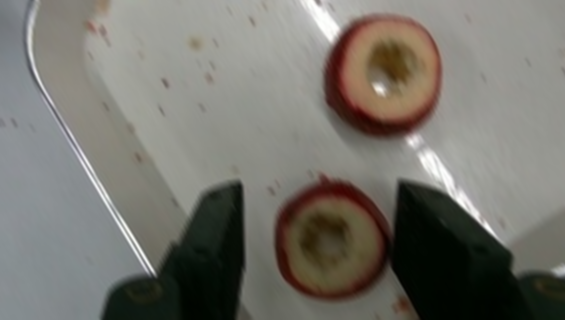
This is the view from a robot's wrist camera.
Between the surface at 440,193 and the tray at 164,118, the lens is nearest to the surface at 440,193.
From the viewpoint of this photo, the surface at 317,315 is 0.123 m away.
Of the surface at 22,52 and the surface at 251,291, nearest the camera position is the surface at 251,291.
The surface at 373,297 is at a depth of 0.120 m.
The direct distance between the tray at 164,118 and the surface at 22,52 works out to 0.061 m.
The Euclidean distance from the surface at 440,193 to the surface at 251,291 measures 0.065 m.
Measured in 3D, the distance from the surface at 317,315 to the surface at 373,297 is 0.017 m.
